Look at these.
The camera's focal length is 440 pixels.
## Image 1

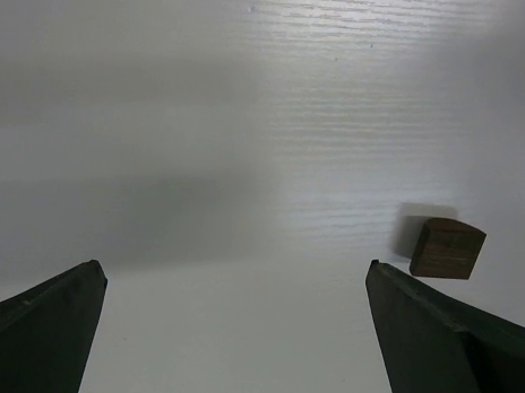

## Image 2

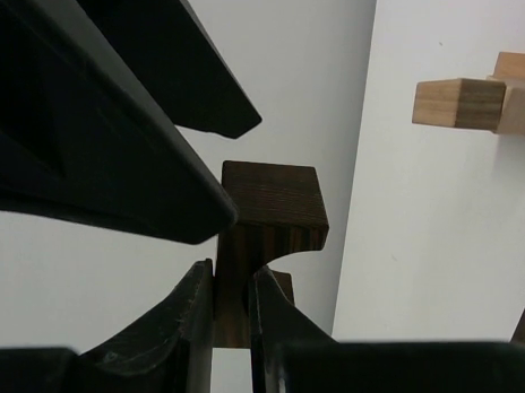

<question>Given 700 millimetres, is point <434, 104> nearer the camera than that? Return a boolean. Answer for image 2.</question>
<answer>True</answer>
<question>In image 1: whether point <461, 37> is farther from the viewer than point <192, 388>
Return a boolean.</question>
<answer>False</answer>
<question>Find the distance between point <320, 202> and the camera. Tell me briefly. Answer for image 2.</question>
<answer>Looking through the camera, point <320, 202> is about 129 millimetres away.</answer>
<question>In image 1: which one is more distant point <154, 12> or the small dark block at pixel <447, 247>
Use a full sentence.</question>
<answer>Of the pair point <154, 12> and the small dark block at pixel <447, 247>, the one farther out is the small dark block at pixel <447, 247>.</answer>
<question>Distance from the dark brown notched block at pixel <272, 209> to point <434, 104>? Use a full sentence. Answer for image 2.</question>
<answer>Point <434, 104> and the dark brown notched block at pixel <272, 209> sit about 219 millimetres from each other.</answer>
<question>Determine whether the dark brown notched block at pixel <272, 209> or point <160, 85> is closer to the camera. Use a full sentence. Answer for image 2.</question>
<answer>Comparing the dark brown notched block at pixel <272, 209> with point <160, 85>, the nearer to the camera is the dark brown notched block at pixel <272, 209>.</answer>
